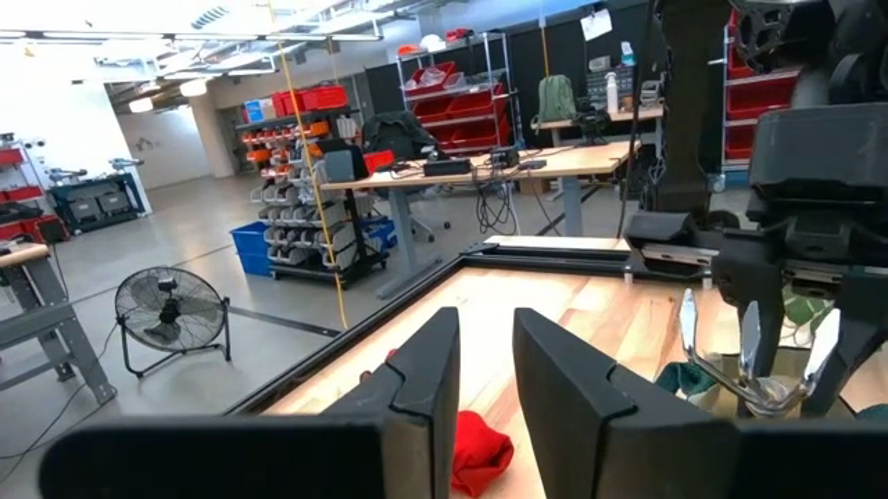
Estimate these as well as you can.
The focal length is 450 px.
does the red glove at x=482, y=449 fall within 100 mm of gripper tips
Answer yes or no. No
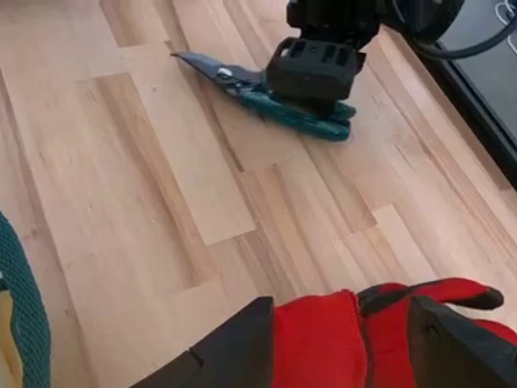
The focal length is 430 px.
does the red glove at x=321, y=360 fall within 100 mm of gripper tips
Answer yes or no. No
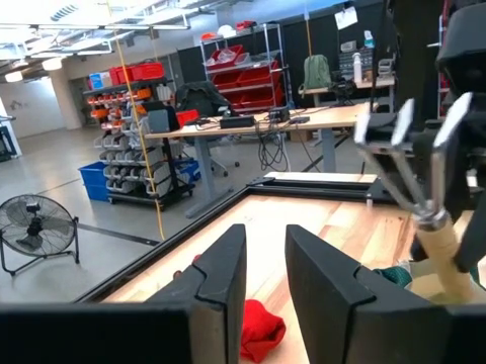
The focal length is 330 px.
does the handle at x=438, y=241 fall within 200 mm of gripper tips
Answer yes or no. Yes
